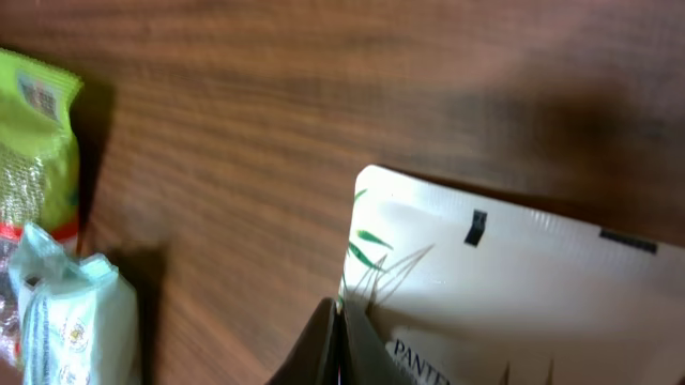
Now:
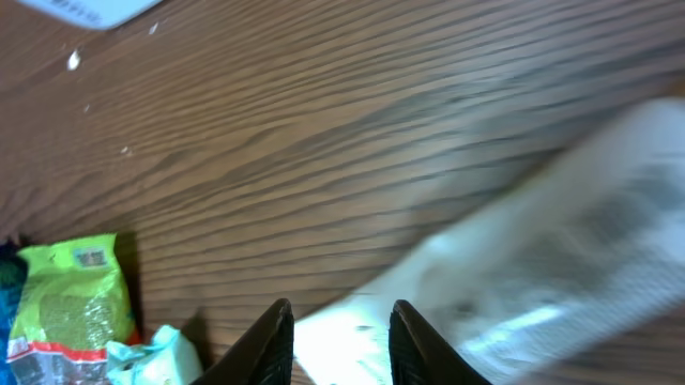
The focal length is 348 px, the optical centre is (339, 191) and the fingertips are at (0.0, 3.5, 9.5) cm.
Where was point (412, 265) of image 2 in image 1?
out of view
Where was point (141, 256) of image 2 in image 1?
[114, 128]
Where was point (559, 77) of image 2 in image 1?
out of view
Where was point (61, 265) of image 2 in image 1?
[2, 83]
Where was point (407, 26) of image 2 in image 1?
out of view
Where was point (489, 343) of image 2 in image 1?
out of view
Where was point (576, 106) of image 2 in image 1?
out of view
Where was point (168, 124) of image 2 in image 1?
out of view
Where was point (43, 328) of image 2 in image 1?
out of view
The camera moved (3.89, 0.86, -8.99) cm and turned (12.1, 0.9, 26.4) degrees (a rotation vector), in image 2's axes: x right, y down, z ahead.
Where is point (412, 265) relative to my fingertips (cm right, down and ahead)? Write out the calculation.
In image 1: out of view, so can't triangulate
Estimated depth ~ 16.6 cm
Right of the camera = (x - centre x) * depth / focal length = (412 - 339) * 16.6 / 348 = 3.5 cm
Down from the camera = (y - centre y) * depth / focal length = (265 - 191) * 16.6 / 348 = 3.5 cm
From the fingertips = (right, down, depth) - fingertips = (3.5, 3.5, 16.6) - (0.0, 3.5, 9.5) = (3.5, 0.0, 7.1) cm
Between the fingers? no
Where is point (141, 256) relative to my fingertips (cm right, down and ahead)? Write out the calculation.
In image 1: (114, 128)
Lens distortion: small
Corrected for the turn = (114, 128) rotated by (-12.1, -0.9, -26.4) degrees = (115, 310)
Disparity in y = 310 - 256 = 54 px
Pixels from centre = 310 - 191 = 119 px
Depth = (focal length * move down - pixels from centre * move ahead) / disparity = (348 * 0.86 - 119 * (-8.99)) / 54 = (299.28 - (-1069.81)) / 54 = 1369.09 / 54 = 25.4 cm
Right of the camera = (x - centre x) * depth / focal length = (141 - 339) * 25.4 / 348 = -14.5 cm
Down from the camera = (y - centre y) * depth / focal length = (256 - 191) * 25.4 / 348 = 4.7 cm
From the fingertips = (right, down, depth) - fingertips = (-14.5, 4.7, 25.4) - (0.0, 3.5, 9.5) = (-14.5, 1.2, 15.9) cm
Between the fingers? no
